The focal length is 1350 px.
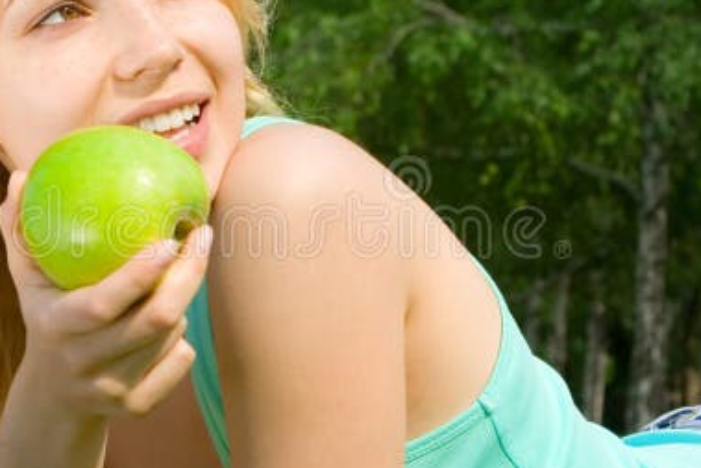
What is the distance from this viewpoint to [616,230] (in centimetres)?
2439

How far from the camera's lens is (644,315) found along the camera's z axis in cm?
1880

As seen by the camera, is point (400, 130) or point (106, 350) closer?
point (106, 350)

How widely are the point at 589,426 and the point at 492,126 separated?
16.9 metres

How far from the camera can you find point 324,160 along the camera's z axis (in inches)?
77.4

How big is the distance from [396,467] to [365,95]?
50.2ft

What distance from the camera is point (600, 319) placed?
28767mm

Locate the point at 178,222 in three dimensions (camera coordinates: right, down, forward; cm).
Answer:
(-24, -2, 190)

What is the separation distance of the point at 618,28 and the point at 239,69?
1453 cm

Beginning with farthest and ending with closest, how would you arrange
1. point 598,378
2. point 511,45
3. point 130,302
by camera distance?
point 598,378 > point 511,45 > point 130,302

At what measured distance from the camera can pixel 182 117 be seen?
2.20 meters

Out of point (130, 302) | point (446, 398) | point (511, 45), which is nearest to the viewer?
point (130, 302)

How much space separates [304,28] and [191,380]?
14.5m

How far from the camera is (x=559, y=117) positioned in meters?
17.1

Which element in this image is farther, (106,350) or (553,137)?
(553,137)

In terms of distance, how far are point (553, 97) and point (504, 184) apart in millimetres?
3792

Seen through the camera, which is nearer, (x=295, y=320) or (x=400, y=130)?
(x=295, y=320)

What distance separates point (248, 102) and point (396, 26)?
13824 mm

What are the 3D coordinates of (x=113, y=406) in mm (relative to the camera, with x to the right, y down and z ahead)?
(-334, 242, 1897)

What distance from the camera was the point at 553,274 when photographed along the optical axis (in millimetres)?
25176

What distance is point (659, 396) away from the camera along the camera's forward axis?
19353 mm

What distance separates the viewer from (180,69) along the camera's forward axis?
7.18 ft

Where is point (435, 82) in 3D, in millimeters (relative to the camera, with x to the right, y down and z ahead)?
(1127, -2016, 17980)
